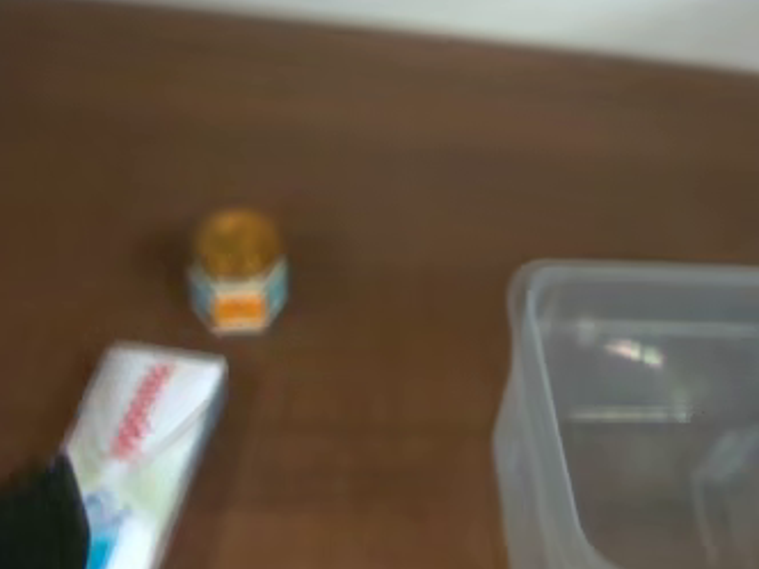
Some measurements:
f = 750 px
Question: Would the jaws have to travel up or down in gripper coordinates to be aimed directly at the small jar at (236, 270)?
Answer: down

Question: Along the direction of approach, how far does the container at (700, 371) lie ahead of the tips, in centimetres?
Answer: approx. 21 cm

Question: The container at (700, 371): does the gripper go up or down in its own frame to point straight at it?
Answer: down

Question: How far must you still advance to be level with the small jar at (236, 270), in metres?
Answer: approx. 0.23 m

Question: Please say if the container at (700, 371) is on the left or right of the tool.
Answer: right

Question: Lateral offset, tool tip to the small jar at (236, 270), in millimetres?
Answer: left 99 mm

